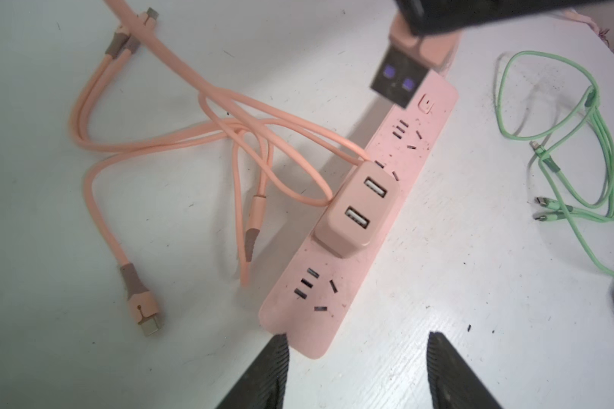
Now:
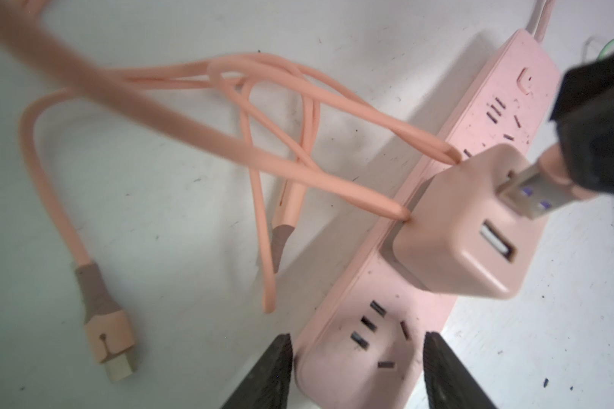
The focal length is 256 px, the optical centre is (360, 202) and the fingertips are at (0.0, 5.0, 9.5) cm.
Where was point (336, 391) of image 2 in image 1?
[285, 325]
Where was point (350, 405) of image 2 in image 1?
[295, 334]
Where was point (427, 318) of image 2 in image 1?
[349, 277]
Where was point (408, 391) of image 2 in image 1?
[337, 324]
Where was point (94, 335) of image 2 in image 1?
[133, 306]
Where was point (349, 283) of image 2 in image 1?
[292, 258]
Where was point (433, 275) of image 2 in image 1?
[337, 246]
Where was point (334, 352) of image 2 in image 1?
[283, 302]
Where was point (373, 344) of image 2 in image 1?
[310, 295]
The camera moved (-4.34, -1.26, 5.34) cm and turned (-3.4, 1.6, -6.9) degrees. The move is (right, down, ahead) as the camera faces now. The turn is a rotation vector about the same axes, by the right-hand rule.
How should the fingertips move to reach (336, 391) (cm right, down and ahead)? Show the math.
In image 1: (285, 325)
Lens distortion: small
Without the rotation = (285, 325) rotated by (3.4, -1.6, 6.9) degrees = (266, 298)
Shift in y = 298 - 391 = -93 px
Pixels from centre = 298 - 202 = 96 px
Depth = (focal length * move down - pixels from centre * move ahead) / shift = (256 * (-1.26) - 96 * 5.34) / (-93) = (-322.56 - 512.64) / (-93) = -835.2 / (-93) = 9.0 cm
Right of the camera ~ -0.8 cm
Down from the camera ~ 6.2 cm
Offset = (right, down, depth) - fingertips = (-0.8, 6.2, 9.0) - (0.0, 5.0, 9.5) = (-0.8, 1.2, -0.5) cm
Would the fingertips close on that exact spot? yes
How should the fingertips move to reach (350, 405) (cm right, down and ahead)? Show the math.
In image 1: (295, 334)
Lens distortion: small
Without the rotation = (295, 334) rotated by (3.4, -1.6, 6.9) degrees = (275, 307)
Shift in y = 307 - 405 = -98 px
Pixels from centre = 307 - 202 = 105 px
Depth = (focal length * move down - pixels from centre * move ahead) / shift = (256 * (-1.26) - 105 * 5.34) / (-98) = (-322.56 - 560.7) / (-98) = -883.26 / (-98) = 9.0 cm
Right of the camera ~ -0.3 cm
Down from the camera ~ 6.7 cm
Offset = (right, down, depth) - fingertips = (-0.3, 6.7, 9.0) - (0.0, 5.0, 9.5) = (-0.3, 1.7, -0.5) cm
Would the fingertips close on that exact spot? maybe
